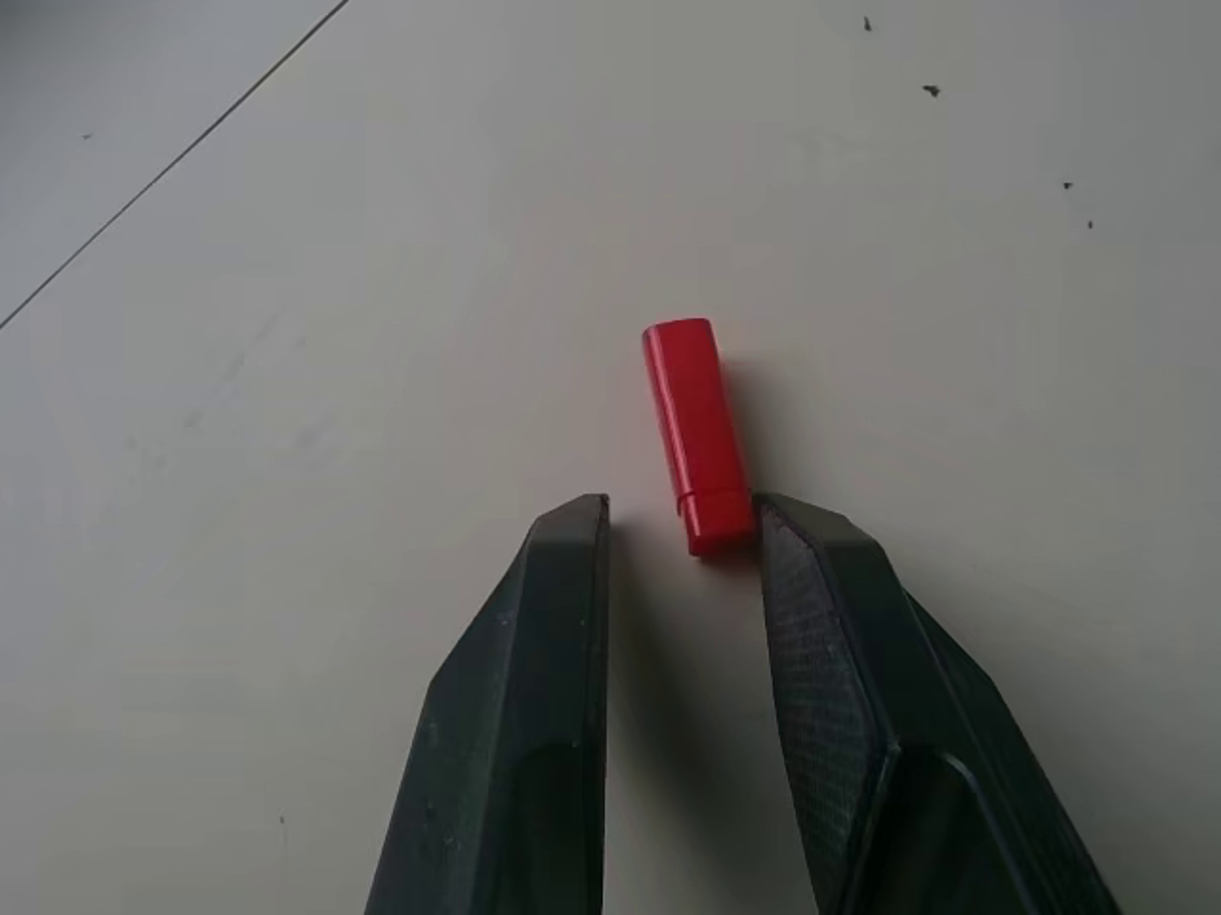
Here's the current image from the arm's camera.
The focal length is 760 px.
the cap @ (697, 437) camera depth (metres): 0.098
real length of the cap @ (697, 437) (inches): 1.2
